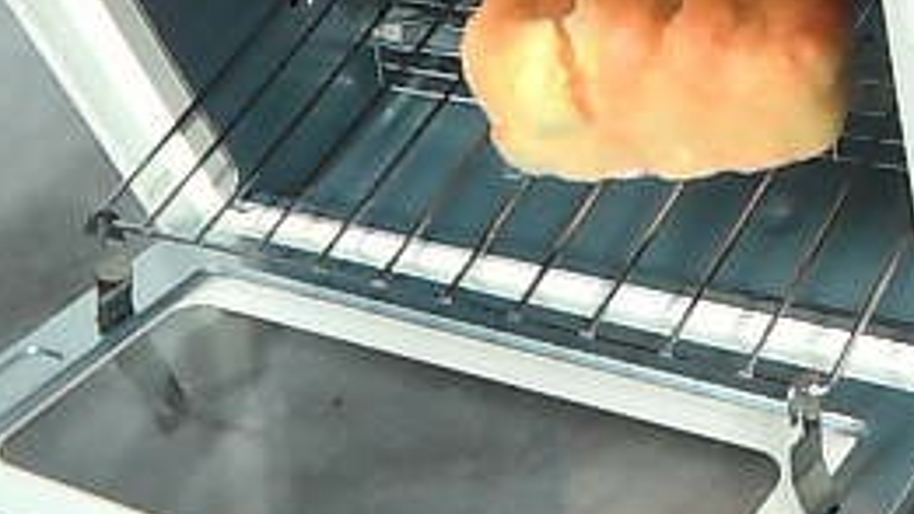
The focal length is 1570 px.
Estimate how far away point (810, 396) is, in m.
0.416
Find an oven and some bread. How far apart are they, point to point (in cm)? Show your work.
Oven: at (485, 470), depth ≈ 50.0 cm
Bread: at (639, 68), depth ≈ 40.9 cm
Gap in the image plane ≈ 11.8 cm
Depth gap = 50.0 − 40.9 = 9.1 cm
Straight-line distance = √(gap in the image plane² + depth gap²) = √(11.8² + 9.1²) = 14.9 cm
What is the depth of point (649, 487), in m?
0.477
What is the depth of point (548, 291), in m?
0.483
